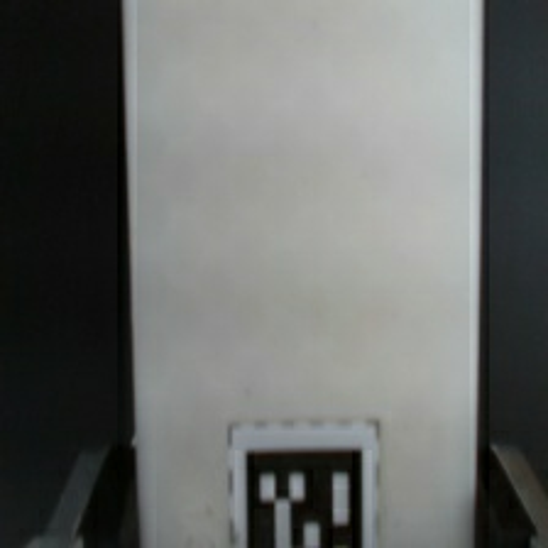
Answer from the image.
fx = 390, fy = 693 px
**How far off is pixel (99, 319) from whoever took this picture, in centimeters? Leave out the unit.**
25.9

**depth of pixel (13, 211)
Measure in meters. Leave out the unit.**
0.256

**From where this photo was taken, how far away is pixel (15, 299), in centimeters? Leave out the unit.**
26.0

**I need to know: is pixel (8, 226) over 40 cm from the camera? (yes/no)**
No

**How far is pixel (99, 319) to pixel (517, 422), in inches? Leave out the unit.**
11.0

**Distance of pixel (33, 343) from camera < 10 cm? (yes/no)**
No

